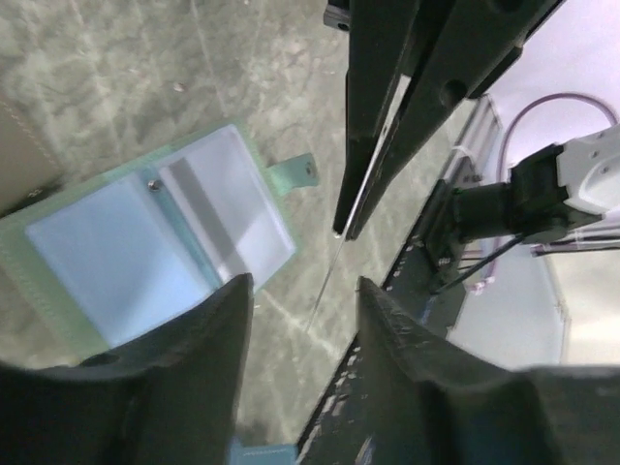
**Question:** Give me the range from the camera to the spot at x=538, y=172. I need it in centimetres.
**Answer:** Approx. 41.6 cm.

**Question:** From the camera, how far is the spot at x=388, y=21, in centimetres?
**Answer:** Approx. 12.1 cm.

**Question:** How far does the spot at x=573, y=133 lie from the point of view of this shot, in centimetres?
**Answer:** Approx. 65.8 cm.

**Question:** the depth at the spot at x=337, y=178, in centimetres?
**Answer:** Approx. 35.1 cm.

**Question:** I'm wondering how far the spot at x=337, y=178 is from the spot at x=466, y=112. I need it in centimetres.
**Answer:** Approx. 35.0 cm.

**Question:** What's the as-the-crow-flies distance from the spot at x=349, y=198 to the spot at x=388, y=21, in centimetres?
**Answer:** Approx. 6.9 cm.

**Question:** In terms of distance from the camera, does the spot at x=349, y=198 exceed the spot at x=133, y=121? (Y/N)
**Answer:** N.

